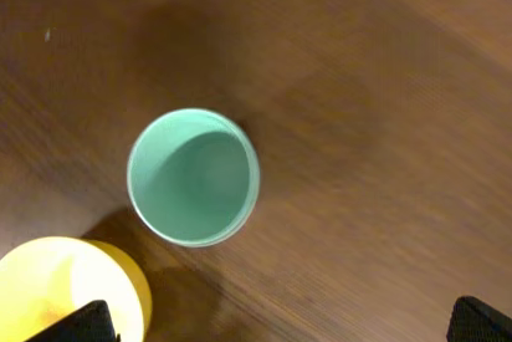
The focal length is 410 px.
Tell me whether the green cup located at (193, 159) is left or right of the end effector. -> My answer: left.
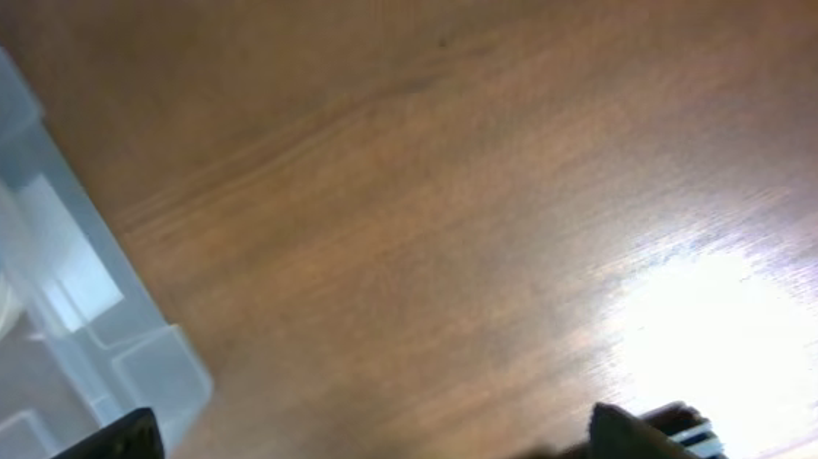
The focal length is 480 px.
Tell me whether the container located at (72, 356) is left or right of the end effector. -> My answer: left.
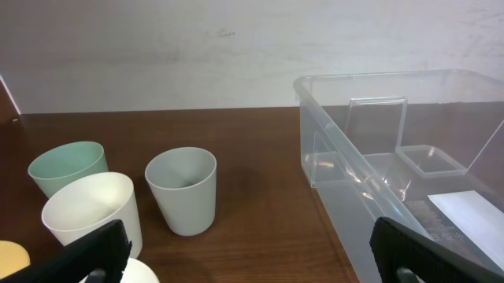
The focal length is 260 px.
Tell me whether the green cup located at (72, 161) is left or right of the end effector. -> My answer: left.
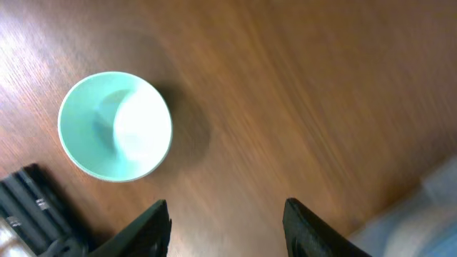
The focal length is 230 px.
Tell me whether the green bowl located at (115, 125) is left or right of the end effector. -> My answer: left.
